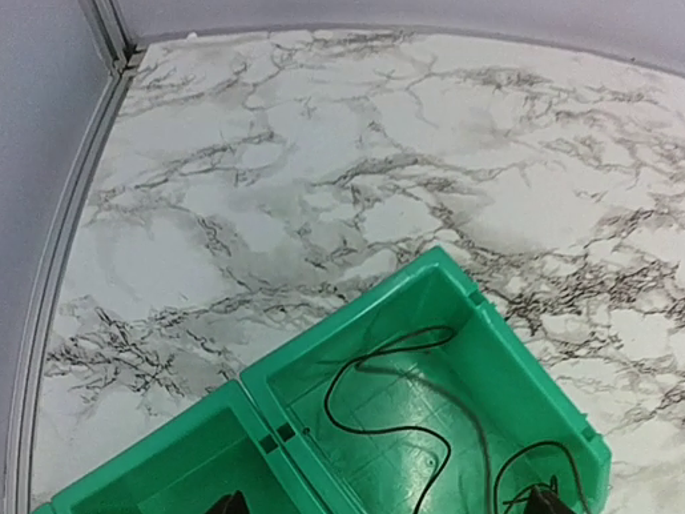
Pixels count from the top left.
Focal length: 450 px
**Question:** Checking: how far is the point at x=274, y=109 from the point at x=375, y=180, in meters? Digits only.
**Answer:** 0.119

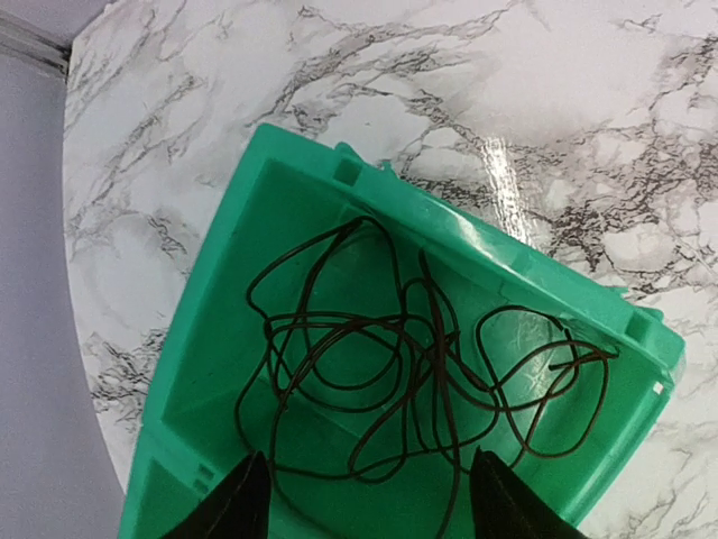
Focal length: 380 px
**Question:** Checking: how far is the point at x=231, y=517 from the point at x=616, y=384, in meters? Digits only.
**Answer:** 0.142

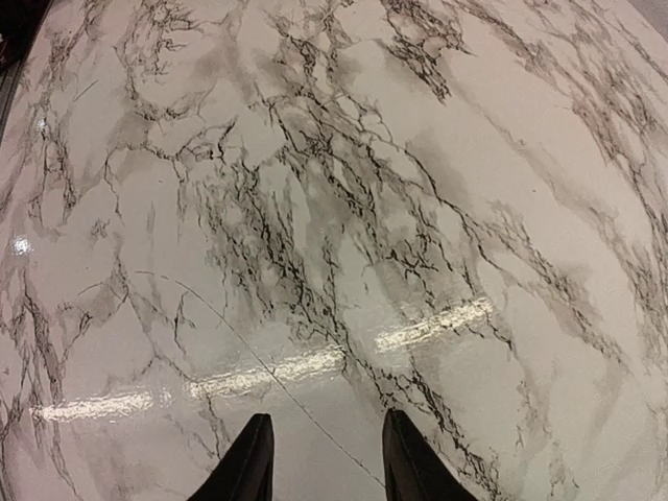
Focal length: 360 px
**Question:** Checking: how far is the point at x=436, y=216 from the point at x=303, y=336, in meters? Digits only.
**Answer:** 0.093

